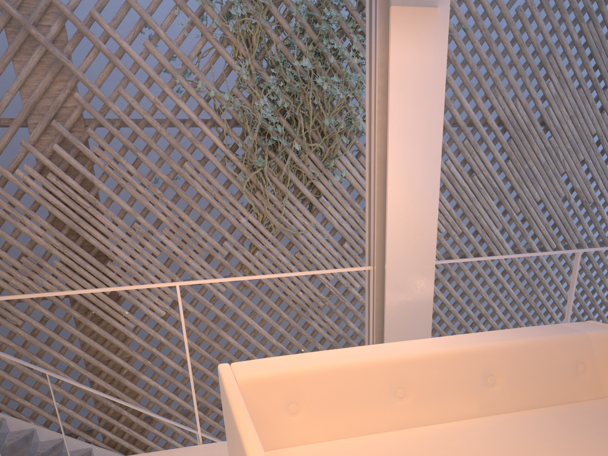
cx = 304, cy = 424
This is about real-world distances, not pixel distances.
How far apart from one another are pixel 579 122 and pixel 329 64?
1.81 metres

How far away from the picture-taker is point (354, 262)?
2968 millimetres

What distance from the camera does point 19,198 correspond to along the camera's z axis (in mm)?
2327

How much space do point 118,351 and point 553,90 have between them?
3.08 metres

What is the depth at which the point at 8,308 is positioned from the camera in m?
2.42

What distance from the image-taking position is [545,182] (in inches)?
128

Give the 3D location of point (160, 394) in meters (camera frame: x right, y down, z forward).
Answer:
(-0.86, -0.18, 2.90)

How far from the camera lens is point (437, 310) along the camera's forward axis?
3304mm

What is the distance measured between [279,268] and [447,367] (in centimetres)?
196

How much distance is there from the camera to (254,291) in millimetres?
2821

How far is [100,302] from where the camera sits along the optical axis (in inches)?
101

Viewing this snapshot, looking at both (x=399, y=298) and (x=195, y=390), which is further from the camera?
(x=195, y=390)

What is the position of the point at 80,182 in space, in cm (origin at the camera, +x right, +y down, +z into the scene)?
(-109, -118, 239)

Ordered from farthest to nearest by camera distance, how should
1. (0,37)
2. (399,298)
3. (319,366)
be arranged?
(0,37)
(399,298)
(319,366)

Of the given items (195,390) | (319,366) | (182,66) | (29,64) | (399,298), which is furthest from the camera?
(195,390)

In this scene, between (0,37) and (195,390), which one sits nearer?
(195,390)

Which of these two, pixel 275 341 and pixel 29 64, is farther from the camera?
pixel 275 341

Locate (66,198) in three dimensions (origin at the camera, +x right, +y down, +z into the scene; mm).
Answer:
(-1138, -1081, 2338)

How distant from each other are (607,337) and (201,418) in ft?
7.67

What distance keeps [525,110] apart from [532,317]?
1370mm

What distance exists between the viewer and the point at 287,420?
1013 millimetres

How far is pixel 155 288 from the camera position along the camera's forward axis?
2628mm

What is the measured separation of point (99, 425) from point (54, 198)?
1.20 m
